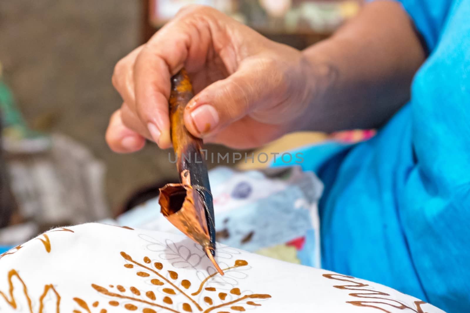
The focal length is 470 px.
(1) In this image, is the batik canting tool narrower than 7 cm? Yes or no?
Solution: Yes.
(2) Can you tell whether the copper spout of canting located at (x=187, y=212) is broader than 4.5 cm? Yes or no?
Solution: No.
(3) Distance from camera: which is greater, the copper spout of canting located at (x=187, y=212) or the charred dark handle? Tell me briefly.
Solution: The charred dark handle, I'd say.
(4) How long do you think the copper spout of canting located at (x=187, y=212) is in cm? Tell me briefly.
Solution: Maybe 5.8 cm.
